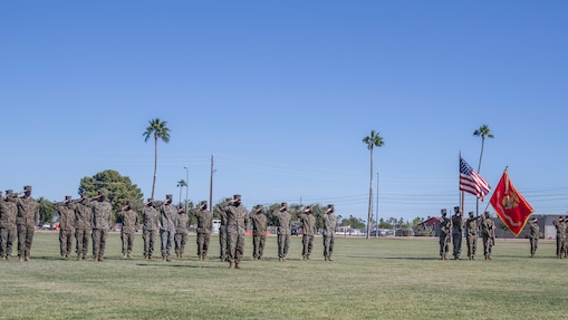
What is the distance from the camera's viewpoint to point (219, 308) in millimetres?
12091

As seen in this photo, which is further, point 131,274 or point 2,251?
point 2,251

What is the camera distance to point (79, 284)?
15.7 metres

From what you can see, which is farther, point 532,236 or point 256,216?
point 532,236

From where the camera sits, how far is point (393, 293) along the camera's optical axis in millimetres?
14756

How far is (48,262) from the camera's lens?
76.4 ft

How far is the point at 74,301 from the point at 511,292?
26.9 feet

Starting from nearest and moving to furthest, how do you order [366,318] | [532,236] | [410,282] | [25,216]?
[366,318] → [410,282] → [25,216] → [532,236]

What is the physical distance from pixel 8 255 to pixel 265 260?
8.05 metres

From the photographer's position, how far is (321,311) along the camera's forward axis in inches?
466

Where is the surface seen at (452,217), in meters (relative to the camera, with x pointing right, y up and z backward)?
(6.52, -2.25, -30.72)

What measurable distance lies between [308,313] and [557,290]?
23.0 ft

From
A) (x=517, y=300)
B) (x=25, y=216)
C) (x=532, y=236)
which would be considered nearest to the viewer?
(x=517, y=300)

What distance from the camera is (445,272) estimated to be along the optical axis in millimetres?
21753

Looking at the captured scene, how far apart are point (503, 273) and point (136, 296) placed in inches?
464

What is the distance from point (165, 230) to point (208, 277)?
914 cm

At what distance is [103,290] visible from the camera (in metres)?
14.7

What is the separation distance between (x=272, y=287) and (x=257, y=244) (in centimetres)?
1278

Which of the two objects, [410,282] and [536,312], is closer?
[536,312]

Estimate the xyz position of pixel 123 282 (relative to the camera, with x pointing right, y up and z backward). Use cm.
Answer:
(-323, -247, -1645)

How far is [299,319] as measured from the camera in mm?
10962

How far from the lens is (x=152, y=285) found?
51.6 ft

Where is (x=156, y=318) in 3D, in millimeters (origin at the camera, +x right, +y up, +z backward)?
(-1699, -2124, -10913)
